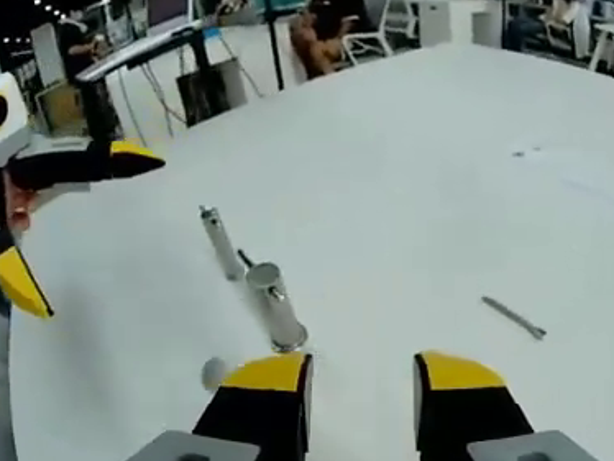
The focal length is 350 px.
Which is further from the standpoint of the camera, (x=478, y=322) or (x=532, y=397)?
(x=478, y=322)

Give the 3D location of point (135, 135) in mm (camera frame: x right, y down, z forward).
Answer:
(-1058, -550, 1884)

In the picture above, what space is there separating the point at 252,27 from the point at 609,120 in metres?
2.007

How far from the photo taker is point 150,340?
24.1 centimetres

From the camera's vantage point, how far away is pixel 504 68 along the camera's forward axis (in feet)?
2.076

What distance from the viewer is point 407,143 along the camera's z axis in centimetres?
40.7

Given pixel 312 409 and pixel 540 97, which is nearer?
pixel 312 409

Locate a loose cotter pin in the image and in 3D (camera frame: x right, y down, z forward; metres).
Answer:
(516, 317), at (0.136, 0.061, 0.196)

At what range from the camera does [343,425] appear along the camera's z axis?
17.3 centimetres

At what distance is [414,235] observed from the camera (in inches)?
11.05

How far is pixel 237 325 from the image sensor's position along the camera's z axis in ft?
0.793

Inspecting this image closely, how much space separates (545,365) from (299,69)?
2.348 m

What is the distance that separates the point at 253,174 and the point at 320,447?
31.5 centimetres

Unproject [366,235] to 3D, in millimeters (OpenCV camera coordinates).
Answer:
(50, 4, 292)

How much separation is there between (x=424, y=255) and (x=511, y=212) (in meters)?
0.100

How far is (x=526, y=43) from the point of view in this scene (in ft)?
10.199

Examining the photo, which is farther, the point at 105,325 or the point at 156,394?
the point at 105,325

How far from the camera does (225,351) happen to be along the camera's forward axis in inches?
8.86
